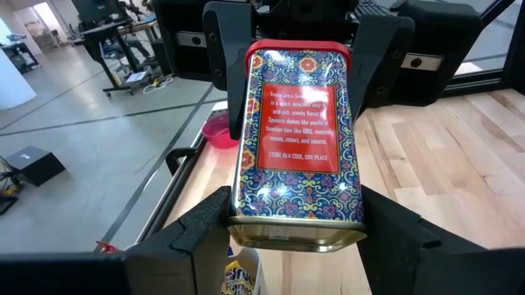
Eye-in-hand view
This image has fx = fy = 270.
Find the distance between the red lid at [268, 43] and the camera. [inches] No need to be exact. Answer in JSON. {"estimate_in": 5}
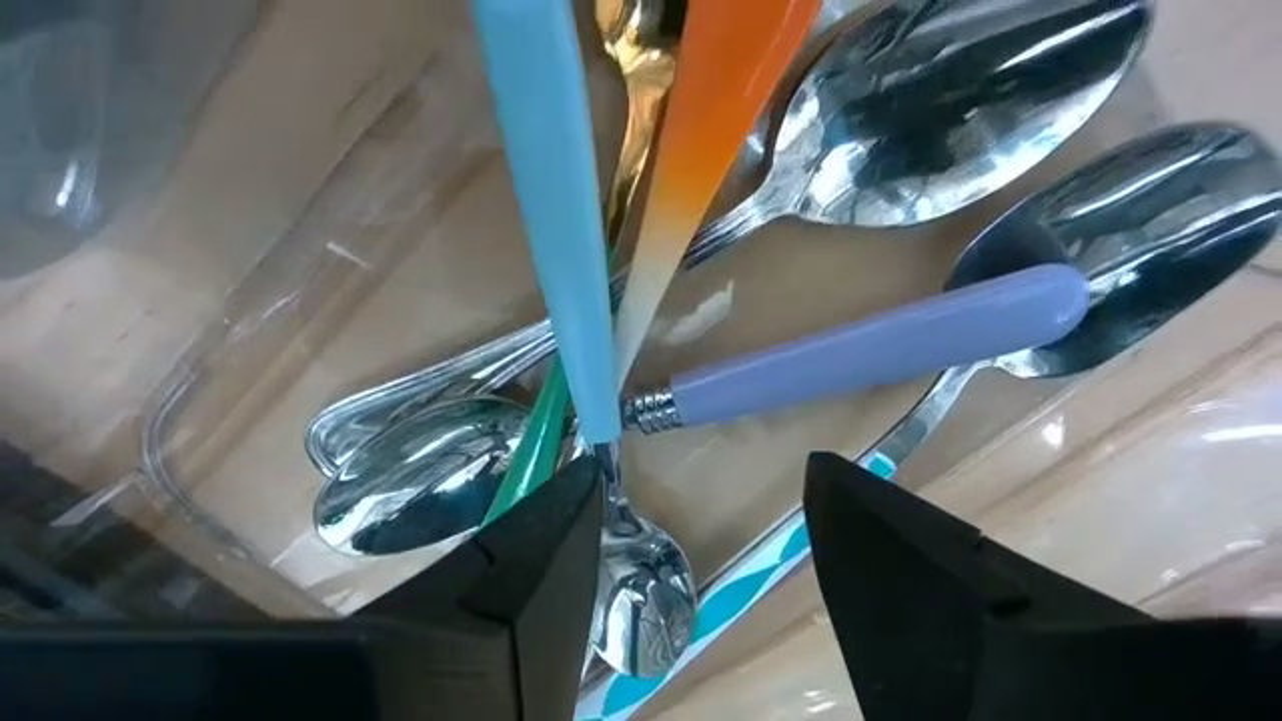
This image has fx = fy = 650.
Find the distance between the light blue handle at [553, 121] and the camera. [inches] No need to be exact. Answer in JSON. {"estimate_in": 4}
